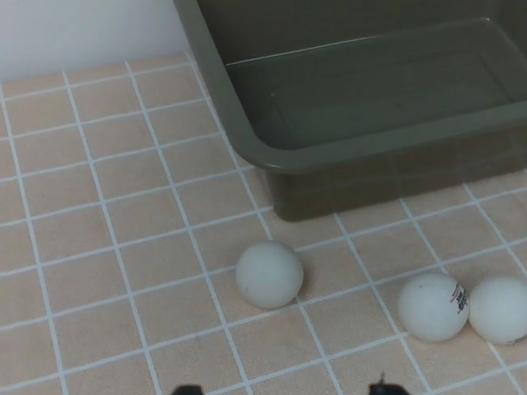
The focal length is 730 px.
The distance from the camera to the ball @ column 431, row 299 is 16.0 in.
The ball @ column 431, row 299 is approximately 1.5 in in width.
